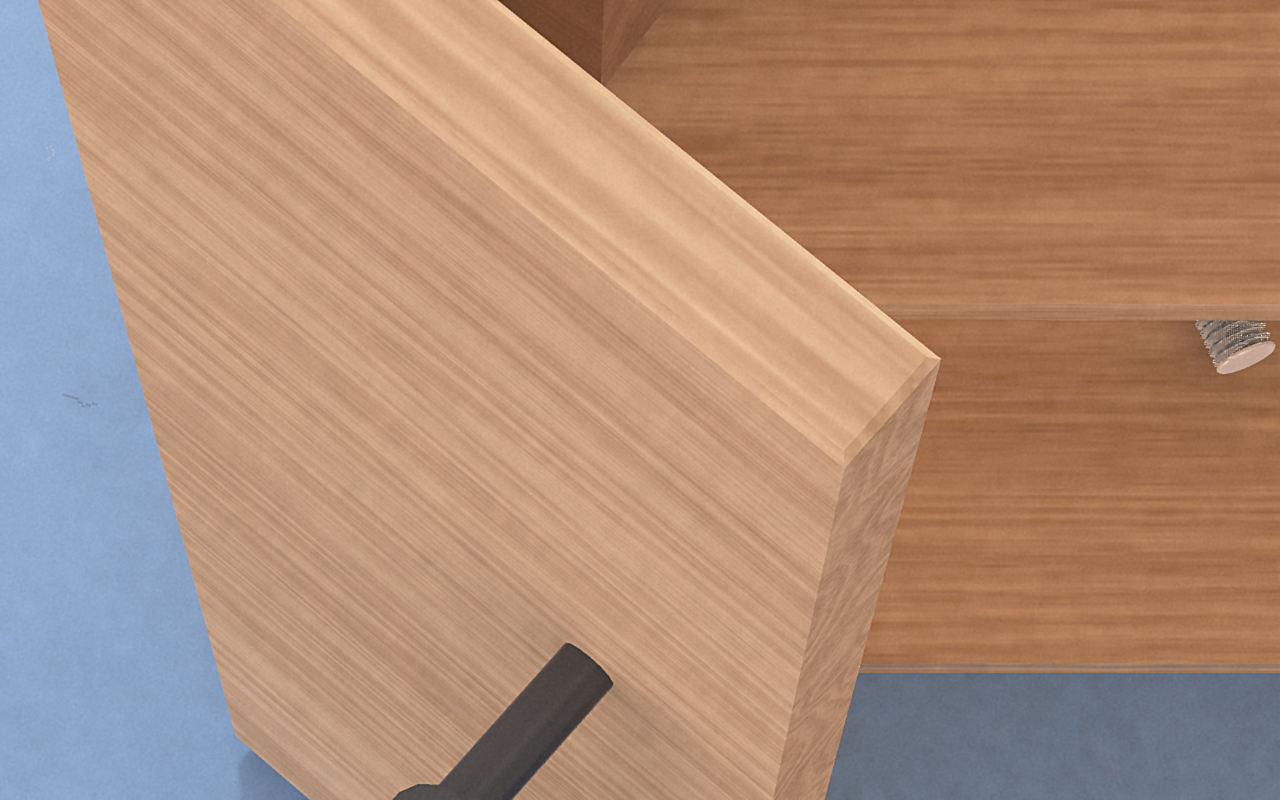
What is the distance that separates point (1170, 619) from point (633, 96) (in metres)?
0.227

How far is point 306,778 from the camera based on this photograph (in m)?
0.818

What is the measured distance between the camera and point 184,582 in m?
0.850

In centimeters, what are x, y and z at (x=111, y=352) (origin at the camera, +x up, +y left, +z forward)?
(0.9, 9.7, 86.3)

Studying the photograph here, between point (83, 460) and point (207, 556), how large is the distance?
0.493 feet

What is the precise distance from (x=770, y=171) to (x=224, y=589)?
12.5cm

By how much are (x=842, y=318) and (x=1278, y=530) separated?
16.87 inches

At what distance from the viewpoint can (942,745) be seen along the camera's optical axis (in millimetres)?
844

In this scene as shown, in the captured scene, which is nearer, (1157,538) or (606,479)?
(606,479)

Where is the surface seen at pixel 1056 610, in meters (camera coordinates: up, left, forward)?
(-0.038, -0.075, 0.844)

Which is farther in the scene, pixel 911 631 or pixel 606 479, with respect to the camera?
pixel 911 631

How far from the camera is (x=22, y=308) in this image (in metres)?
0.865

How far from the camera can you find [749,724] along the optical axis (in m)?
0.540

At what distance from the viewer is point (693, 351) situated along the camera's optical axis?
1.428 feet

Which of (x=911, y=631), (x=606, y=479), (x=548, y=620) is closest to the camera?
(x=606, y=479)

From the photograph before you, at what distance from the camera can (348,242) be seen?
0.496m

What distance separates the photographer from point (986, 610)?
844mm

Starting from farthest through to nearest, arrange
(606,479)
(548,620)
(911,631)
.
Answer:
(911,631)
(548,620)
(606,479)

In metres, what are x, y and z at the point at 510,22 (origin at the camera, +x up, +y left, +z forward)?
(0.036, 0.012, 0.442)

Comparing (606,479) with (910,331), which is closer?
(606,479)

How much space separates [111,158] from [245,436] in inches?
3.18

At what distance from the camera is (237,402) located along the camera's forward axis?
604 mm
